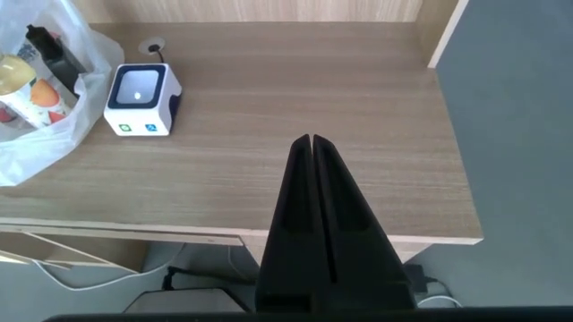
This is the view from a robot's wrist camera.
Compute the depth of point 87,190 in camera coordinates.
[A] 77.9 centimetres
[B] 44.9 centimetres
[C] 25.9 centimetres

B

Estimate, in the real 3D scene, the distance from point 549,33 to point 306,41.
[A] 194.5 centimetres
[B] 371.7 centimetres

A

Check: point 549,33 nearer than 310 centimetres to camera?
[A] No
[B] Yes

B

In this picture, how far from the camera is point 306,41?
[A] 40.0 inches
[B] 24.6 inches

B

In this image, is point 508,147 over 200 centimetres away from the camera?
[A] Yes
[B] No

B

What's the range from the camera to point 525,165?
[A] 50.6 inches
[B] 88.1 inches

A

